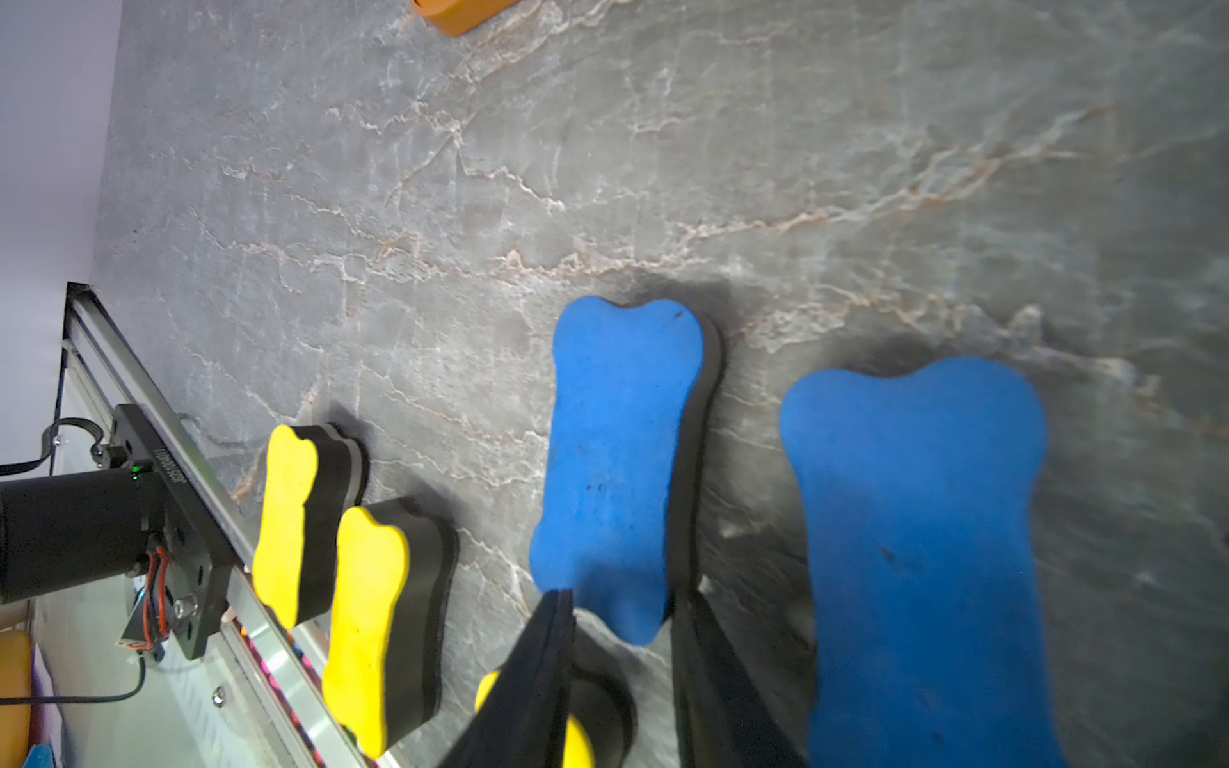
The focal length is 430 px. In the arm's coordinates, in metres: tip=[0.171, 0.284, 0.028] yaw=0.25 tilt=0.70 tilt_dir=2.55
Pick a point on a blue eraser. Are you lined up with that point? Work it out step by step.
Blue eraser: at (634, 358)
Where the gripper would land if it went straight down: (619, 619)
Error right in the picture ≈ 0.006 m
Error up in the picture ≈ 0.054 m
Picture right, in the arm's axes = (cos(yaw), sin(yaw)) = (cos(0.25), sin(0.25)) = (0.969, 0.247)
Picture up, in the arm's axes = (-sin(yaw), cos(yaw)) = (-0.247, 0.969)
Move = error right × picture right + error up × picture up = 0.006 × (0.969, 0.247) + 0.054 × (-0.247, 0.969) = (-0.008, 0.054) m
Target = tip + move = (0.171, 0.284) + (-0.008, 0.054) = (0.163, 0.338) m
Distance to move = √((-0.008)² + 0.054²) = 0.055 m
Lined up (within 0.02 m)? 0.055 ≥ 0.02, so no
